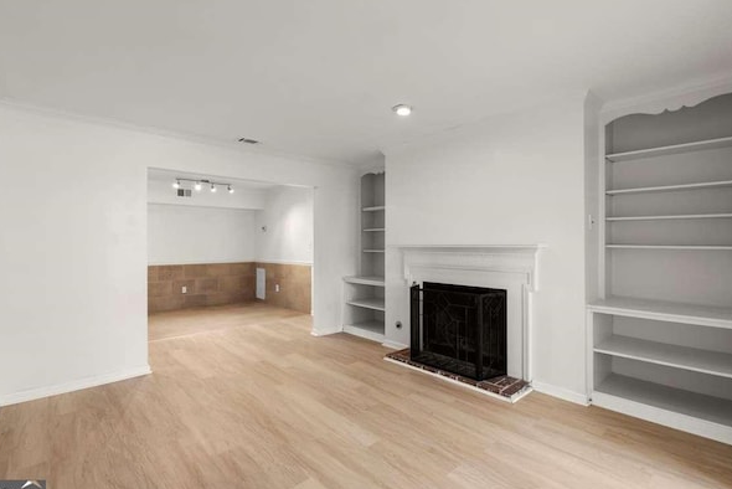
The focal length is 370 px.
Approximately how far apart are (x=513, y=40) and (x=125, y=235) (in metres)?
3.54

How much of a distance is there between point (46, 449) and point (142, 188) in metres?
2.23

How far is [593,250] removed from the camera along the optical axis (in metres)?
3.07

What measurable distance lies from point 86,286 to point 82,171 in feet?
3.29

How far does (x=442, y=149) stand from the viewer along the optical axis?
3.86m

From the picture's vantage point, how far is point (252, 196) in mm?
7620

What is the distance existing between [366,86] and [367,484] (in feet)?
8.17

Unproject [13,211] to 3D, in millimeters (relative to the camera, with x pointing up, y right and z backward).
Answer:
(262, -2796, -2941)

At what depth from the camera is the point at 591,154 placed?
3.01m

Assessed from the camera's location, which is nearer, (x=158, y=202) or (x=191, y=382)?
(x=191, y=382)

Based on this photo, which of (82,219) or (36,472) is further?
(82,219)

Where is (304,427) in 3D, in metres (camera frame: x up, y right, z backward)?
(-1.25, -0.42, -2.57)

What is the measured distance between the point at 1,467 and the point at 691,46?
462 cm

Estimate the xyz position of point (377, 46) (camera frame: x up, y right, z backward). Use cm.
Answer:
(114, 7, -214)

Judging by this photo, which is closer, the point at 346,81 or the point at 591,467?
the point at 591,467

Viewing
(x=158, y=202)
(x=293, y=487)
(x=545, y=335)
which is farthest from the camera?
(x=158, y=202)

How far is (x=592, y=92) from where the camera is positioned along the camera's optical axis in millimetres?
2832

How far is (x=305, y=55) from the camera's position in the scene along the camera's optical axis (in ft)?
7.30

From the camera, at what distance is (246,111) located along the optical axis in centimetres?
314

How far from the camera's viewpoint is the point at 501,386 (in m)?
3.12

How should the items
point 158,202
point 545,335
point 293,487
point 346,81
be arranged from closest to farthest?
point 293,487 → point 346,81 → point 545,335 → point 158,202

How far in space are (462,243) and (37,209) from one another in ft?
12.2

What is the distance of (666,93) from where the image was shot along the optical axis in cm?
278
